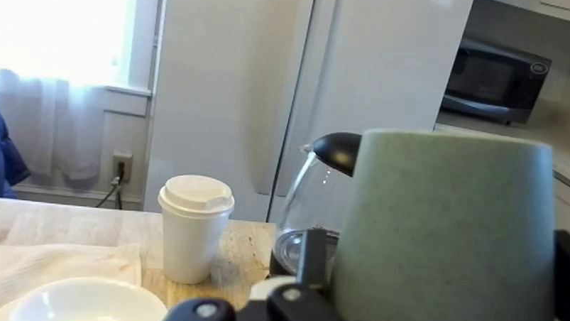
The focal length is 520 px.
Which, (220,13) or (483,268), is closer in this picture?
(483,268)

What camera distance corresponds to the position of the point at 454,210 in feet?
0.41

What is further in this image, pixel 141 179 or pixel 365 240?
pixel 141 179

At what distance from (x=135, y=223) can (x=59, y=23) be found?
1.67 metres

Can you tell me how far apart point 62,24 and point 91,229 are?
1686mm

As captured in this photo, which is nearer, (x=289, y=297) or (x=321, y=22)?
(x=289, y=297)

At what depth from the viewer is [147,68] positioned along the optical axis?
2.31 meters

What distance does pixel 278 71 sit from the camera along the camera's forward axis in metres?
1.61

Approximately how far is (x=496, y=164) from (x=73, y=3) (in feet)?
7.54

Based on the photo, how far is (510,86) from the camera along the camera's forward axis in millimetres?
2209

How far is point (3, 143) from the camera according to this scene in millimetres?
1592

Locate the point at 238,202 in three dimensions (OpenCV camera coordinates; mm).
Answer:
(-154, 141, 1765)

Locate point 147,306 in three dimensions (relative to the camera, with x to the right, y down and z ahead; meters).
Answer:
(-0.140, 0.150, 0.545)

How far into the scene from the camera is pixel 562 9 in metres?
2.12

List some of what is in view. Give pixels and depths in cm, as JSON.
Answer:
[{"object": "cup", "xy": [456, 175], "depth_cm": 12.7}]

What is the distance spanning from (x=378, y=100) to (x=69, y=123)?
4.416ft

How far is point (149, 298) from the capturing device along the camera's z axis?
0.55 metres

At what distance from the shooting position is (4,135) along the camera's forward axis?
1.67 metres
